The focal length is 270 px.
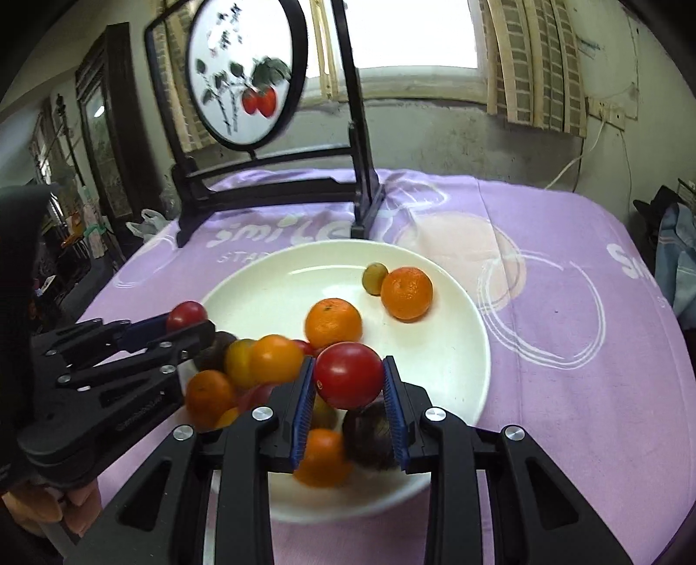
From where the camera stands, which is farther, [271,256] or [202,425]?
[271,256]

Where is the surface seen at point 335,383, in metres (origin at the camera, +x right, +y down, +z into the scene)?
(-0.006, 0.035, 0.103)

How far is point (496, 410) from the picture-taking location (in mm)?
159

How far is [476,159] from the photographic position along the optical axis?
30.87 inches

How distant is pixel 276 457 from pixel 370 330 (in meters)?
0.168

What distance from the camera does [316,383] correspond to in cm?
10.8

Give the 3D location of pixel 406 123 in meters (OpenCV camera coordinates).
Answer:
(0.195, -0.595, 0.774)

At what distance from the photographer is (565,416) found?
13.6 cm

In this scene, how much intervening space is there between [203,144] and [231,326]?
1043 millimetres

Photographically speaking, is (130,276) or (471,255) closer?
(471,255)

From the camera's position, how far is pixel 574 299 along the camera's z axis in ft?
0.658

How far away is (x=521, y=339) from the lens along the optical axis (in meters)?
0.191

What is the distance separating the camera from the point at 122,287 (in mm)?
340

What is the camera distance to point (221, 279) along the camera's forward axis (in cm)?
30.7

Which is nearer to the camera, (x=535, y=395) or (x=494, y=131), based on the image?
(x=535, y=395)

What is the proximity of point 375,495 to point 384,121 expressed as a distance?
3.242ft

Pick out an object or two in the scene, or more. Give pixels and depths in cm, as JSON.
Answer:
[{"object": "brighter red tomato", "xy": [349, 374], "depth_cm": 10.4}]

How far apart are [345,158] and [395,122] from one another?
9.56 inches
